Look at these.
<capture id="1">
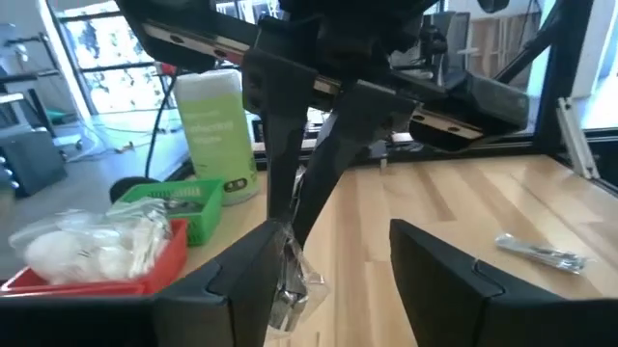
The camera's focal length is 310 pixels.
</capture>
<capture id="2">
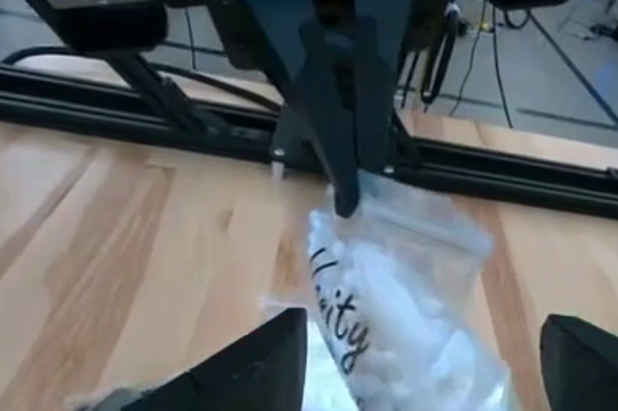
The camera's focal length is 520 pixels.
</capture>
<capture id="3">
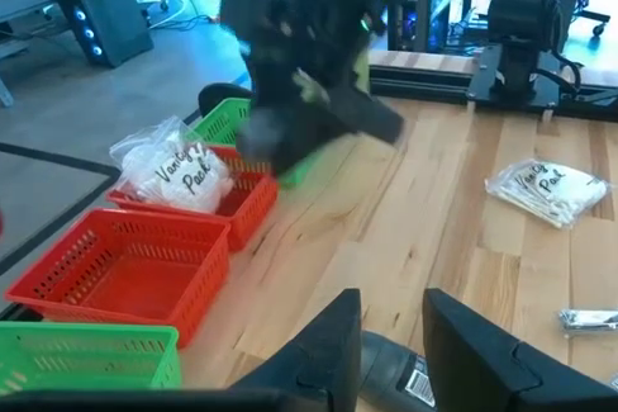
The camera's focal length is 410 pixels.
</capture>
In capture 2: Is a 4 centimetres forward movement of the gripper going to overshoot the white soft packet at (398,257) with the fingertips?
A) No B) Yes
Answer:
B
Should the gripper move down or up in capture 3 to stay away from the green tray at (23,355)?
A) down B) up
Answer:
B
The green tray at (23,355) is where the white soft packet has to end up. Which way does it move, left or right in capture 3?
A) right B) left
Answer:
B
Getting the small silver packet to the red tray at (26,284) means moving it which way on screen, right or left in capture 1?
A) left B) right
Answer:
A
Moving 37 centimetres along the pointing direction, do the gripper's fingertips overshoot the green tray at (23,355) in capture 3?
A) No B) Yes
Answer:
B
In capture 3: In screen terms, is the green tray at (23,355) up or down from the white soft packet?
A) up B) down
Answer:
B
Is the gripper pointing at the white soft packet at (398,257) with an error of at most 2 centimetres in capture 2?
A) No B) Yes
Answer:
B
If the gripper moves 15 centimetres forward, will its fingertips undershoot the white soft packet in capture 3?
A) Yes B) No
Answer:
A
